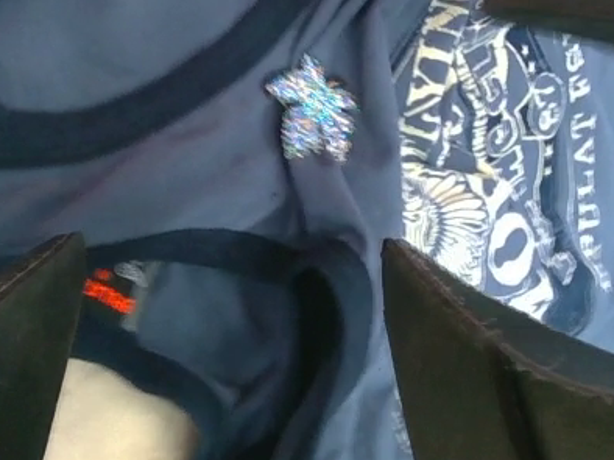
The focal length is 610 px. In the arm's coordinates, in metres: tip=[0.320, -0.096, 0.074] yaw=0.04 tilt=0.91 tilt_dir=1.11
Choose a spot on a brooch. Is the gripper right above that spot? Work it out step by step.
Brooch: at (314, 108)
Going straight down, the gripper lands at: (143, 212)
Gap right in the picture ≈ 0.067 m
Gap up in the picture ≈ 0.033 m
Picture right, in the arm's axes = (cos(yaw), sin(yaw)) = (cos(0.04), sin(0.04)) = (0.999, 0.040)
Picture up, in the arm's axes = (-sin(yaw), cos(yaw)) = (-0.040, 0.999)
Move = gap right × picture right + gap up × picture up = 0.067 × (0.999, 0.040) + 0.033 × (-0.040, 0.999) = (0.066, 0.036) m
Goal = tip + move = (0.320, -0.096) + (0.066, 0.036) = (0.386, -0.060) m
Distance to move = √(0.066² + 0.036²) = 0.075 m
Lined up (within 0.02 m)? 0.075 ≥ 0.02, so no
